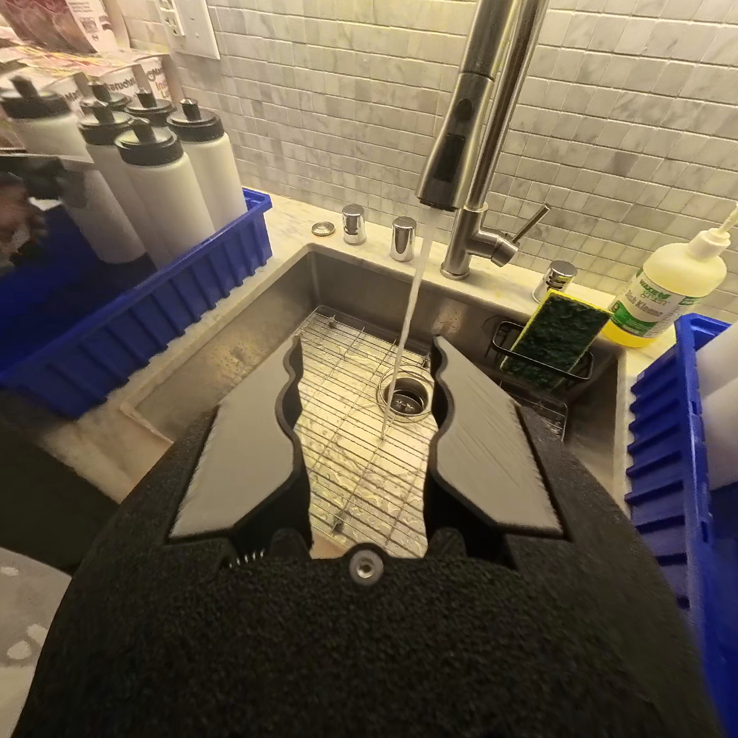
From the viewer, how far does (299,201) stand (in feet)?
2.285

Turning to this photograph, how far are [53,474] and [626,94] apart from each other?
168.8cm

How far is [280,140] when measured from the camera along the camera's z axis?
0.615 metres

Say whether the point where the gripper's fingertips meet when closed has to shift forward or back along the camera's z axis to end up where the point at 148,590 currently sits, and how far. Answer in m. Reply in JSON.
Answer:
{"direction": "back", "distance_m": 0.100}

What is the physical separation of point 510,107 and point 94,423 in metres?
0.621

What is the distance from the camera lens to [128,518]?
0.206 ft

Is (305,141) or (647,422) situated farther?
(305,141)

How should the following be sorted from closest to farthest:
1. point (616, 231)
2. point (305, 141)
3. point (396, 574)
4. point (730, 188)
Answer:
point (396, 574) < point (730, 188) < point (616, 231) < point (305, 141)

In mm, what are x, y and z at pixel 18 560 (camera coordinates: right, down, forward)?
(-234, 128, 206)

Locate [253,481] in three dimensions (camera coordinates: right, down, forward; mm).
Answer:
(-26, 25, 70)

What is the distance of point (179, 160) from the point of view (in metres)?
0.369

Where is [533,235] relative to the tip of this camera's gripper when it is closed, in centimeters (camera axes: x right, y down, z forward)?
(27.9, -21.3, 37.4)

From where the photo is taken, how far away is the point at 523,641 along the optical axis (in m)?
0.044

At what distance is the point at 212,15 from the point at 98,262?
451 mm

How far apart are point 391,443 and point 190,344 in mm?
356

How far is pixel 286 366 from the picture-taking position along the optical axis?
0.111 metres

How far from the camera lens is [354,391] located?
0.612 meters

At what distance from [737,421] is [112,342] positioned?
0.637 m

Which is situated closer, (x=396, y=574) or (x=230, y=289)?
(x=396, y=574)

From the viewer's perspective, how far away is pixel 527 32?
31.5cm

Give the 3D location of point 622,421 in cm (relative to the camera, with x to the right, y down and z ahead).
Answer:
(32.3, 6.7, 39.4)

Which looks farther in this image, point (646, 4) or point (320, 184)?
point (320, 184)

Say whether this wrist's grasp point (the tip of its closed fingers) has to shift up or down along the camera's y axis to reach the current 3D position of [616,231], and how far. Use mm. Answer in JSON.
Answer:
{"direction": "up", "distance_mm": 193}

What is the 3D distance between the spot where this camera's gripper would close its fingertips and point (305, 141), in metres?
0.622

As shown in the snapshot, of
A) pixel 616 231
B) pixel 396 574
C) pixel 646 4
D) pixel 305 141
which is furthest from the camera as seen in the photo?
pixel 305 141

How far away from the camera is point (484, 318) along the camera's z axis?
1.793 feet

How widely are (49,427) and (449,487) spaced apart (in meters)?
0.496
